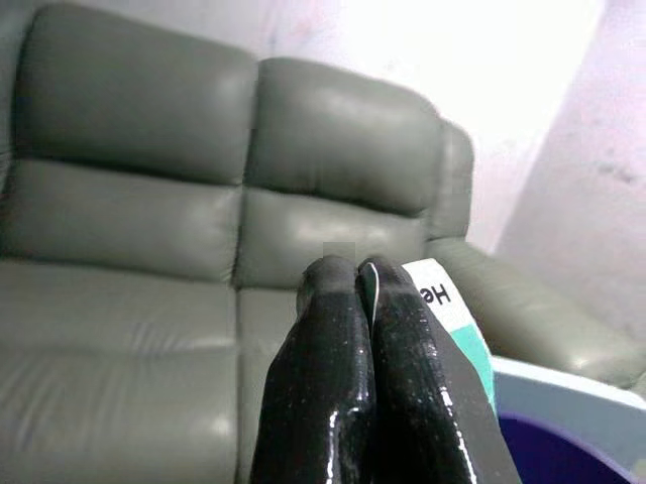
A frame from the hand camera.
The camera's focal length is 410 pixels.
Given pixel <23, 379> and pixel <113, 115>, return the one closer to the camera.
Pixel <23, 379> is closest.
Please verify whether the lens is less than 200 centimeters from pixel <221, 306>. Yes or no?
yes
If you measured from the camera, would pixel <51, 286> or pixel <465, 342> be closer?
The closer one is pixel <465, 342>.
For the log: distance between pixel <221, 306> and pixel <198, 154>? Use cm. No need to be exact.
Just about 35 centimeters.
